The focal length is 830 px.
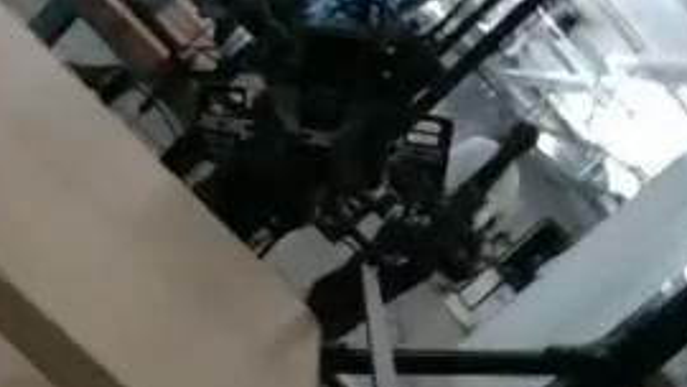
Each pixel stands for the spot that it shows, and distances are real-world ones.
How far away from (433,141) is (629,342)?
29.4 cm

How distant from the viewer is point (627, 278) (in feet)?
10.65

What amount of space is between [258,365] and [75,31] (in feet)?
5.72

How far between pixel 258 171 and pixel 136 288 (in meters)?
0.38

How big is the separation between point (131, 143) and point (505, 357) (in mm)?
518

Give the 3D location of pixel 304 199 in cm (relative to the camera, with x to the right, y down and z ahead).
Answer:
(-2.9, 0.6, 60.6)

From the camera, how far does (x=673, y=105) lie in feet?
11.69

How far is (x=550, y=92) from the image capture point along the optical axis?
3.76 meters

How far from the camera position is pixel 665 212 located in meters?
3.28

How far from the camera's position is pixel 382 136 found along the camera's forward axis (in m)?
0.60

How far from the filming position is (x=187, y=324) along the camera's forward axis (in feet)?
0.78

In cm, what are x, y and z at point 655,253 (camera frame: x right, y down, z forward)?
(122.9, 24.0, 324.3)

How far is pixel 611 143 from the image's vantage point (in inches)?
143.43

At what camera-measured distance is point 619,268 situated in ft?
10.72

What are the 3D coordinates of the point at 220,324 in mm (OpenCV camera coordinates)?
(-39, 42, 260)

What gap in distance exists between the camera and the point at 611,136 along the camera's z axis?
3.65 m

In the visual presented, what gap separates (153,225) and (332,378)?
556mm
